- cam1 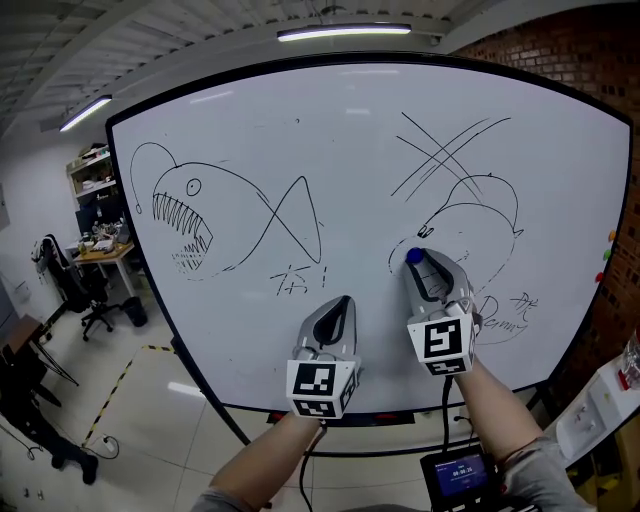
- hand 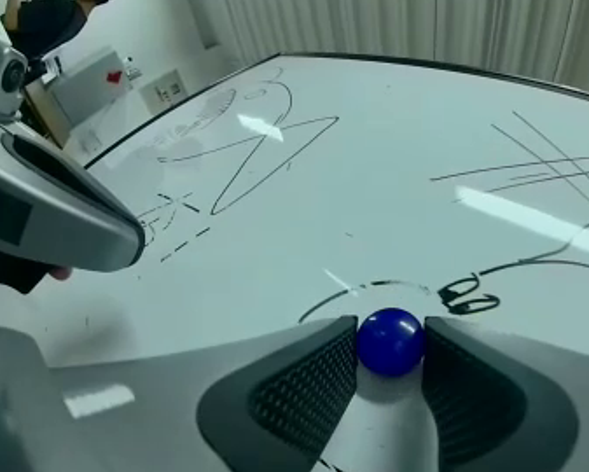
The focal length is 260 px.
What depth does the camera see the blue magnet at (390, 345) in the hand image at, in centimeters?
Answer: Roughly 10.5 cm
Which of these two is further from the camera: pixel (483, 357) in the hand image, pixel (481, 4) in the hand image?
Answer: Pixel (481, 4) in the hand image
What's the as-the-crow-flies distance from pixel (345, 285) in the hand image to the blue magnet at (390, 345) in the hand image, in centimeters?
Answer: Roughly 4.2 cm
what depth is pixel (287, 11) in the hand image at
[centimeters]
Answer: Roughly 195.8 cm
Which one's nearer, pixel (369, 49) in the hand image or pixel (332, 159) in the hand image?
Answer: Pixel (332, 159) in the hand image
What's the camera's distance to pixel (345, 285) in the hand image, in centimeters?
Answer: Roughly 14.0 cm
